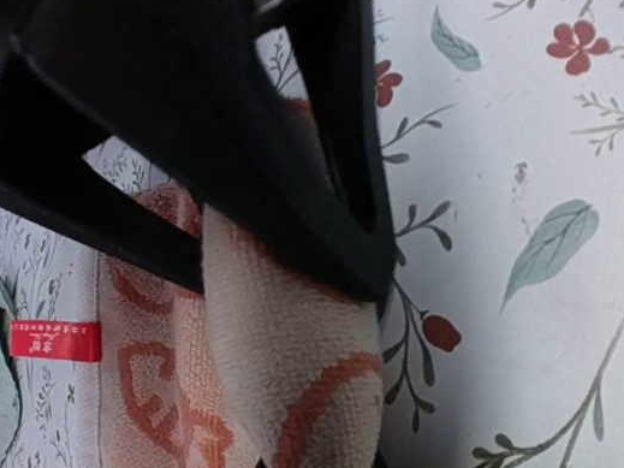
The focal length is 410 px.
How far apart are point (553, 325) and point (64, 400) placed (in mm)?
253

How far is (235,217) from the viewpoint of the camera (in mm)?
61

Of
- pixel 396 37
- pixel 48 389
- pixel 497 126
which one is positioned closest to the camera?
pixel 497 126

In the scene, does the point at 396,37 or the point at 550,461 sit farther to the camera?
the point at 396,37

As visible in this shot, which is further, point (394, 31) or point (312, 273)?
point (394, 31)

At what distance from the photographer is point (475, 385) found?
0.085 meters

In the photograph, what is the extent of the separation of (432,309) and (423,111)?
0.184 feet

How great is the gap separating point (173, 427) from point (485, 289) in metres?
0.109

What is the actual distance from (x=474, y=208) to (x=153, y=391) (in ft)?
0.403

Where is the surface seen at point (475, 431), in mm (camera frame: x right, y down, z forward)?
(37, 45, 81)

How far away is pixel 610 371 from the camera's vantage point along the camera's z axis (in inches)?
2.65

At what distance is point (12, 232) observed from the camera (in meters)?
0.372

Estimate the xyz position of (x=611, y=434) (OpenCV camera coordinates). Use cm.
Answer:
(6.3, 4.2, 6.3)

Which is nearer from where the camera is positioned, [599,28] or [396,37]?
[599,28]

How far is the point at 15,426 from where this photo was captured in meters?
0.254

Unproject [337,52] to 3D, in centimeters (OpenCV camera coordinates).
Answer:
(0.5, -3.6, 7.7)

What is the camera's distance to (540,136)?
90 mm

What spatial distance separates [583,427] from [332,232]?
0.068m

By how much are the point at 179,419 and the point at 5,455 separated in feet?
1.054

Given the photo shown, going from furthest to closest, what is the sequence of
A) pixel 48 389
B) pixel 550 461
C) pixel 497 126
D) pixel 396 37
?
pixel 48 389, pixel 396 37, pixel 497 126, pixel 550 461

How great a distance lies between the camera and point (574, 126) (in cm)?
8.5

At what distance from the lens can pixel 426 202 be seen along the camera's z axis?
0.104 metres

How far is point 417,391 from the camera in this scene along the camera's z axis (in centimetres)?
9.2
